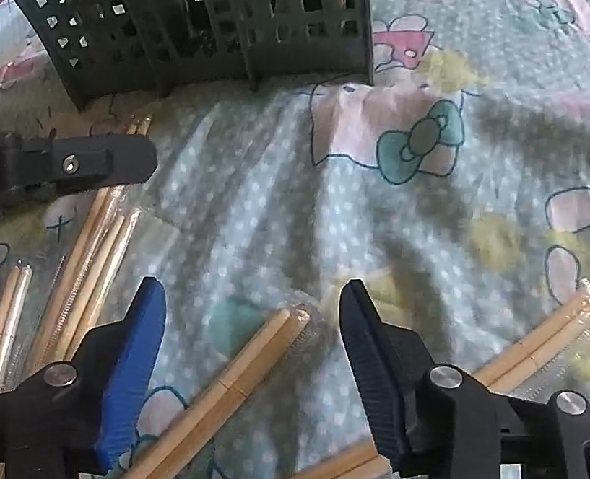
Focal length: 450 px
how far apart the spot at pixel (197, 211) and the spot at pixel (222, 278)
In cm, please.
3.3 centimeters
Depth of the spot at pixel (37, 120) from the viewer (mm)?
Its depth is about 224 millimeters.
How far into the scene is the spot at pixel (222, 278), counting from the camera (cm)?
I'd estimate 15.1 centimeters.
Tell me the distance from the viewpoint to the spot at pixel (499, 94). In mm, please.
Close to 166 millimeters.
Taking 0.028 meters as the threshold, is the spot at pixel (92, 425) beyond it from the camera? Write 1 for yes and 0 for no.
1
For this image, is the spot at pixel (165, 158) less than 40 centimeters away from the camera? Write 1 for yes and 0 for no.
1
